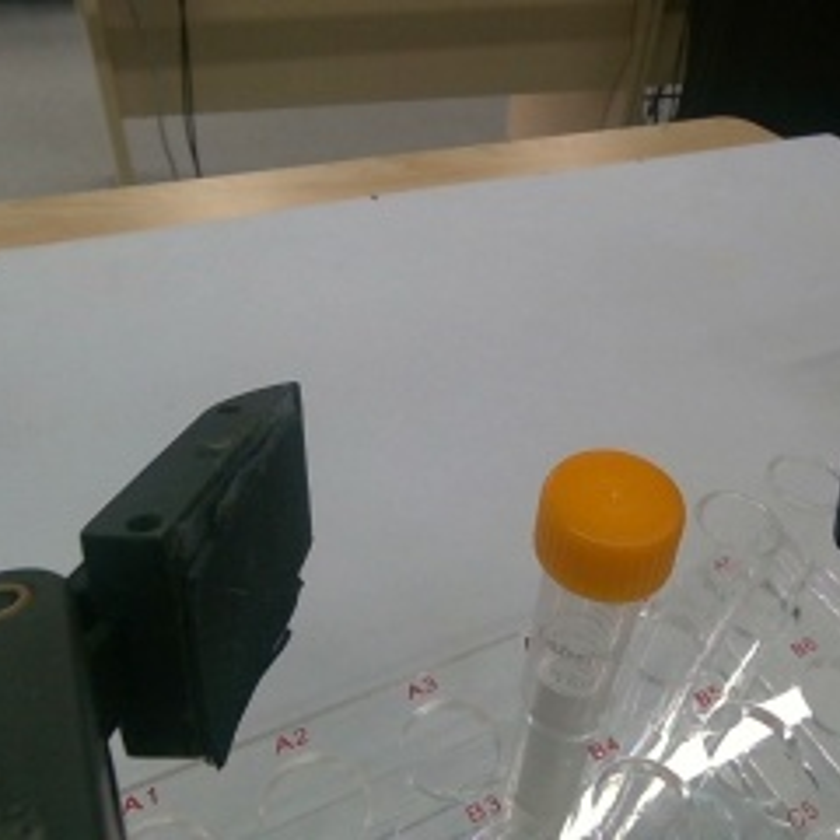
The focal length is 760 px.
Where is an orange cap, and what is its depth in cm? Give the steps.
Position in the image: (614, 516)
Edge pixels: (537, 526), (680, 526)
Apparent size = 680 - 537 = 143 px
Actual size: about 2.0 cm
Distance from the camera = focal length * actual size / apparent size = 760 * 2.0 / 143 = 10.6 cm
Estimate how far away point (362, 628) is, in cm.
22.9
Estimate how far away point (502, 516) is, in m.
0.269
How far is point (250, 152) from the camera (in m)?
2.158
